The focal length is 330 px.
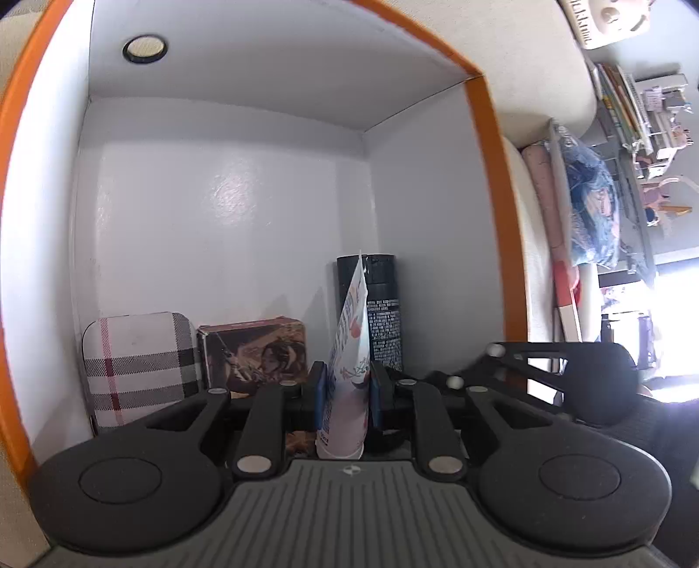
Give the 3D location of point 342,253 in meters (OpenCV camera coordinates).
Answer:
(-0.012, -0.028, 0.228)

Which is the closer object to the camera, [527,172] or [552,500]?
[552,500]

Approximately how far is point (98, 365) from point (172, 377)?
37 millimetres

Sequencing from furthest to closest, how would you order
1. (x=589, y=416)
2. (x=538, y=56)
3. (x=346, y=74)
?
(x=538, y=56)
(x=346, y=74)
(x=589, y=416)

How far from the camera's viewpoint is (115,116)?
126mm

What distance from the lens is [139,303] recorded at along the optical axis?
13.8cm

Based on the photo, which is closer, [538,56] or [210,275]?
[210,275]

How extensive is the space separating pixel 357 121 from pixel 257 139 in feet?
0.27

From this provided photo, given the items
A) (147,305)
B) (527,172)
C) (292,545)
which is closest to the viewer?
(292,545)

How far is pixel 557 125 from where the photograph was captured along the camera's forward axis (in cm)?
57.0

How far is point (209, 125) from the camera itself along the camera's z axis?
167 millimetres

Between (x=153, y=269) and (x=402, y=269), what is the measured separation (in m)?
0.17

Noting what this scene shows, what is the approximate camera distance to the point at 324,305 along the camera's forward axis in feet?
0.70

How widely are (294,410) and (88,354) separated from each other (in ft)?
0.33

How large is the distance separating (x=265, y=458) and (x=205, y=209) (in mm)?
149

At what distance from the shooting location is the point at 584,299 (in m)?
0.70

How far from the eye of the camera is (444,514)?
46 mm

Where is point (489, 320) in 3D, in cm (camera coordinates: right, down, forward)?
(7.9, 1.7, 18.8)

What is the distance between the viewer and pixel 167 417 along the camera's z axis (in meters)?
0.07

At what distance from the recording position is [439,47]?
140 millimetres

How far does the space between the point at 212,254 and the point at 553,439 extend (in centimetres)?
17.5

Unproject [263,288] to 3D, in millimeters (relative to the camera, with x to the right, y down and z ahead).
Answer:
(-57, -3, 187)
